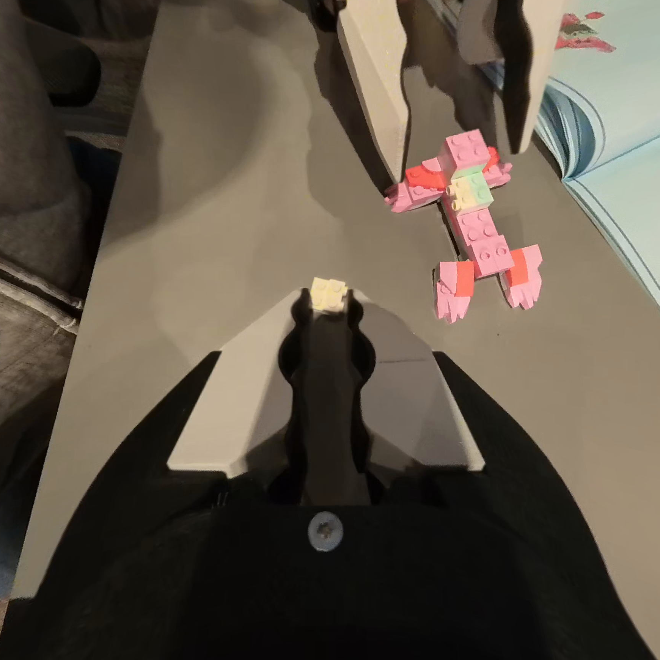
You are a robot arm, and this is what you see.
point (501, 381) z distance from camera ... 150 millimeters
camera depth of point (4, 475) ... 173 millimeters
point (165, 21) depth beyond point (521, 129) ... 51 millimeters
